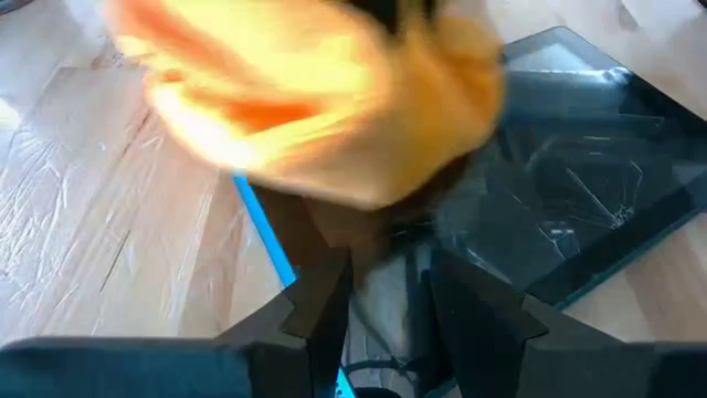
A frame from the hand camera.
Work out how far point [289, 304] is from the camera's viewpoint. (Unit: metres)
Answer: 0.069 metres.
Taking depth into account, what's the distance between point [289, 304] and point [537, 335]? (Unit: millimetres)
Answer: 44 millimetres.
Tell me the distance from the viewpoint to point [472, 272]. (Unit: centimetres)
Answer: 8.5 centimetres.
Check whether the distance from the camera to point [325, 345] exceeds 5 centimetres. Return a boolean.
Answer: True
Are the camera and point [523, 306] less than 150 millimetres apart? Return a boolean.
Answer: True
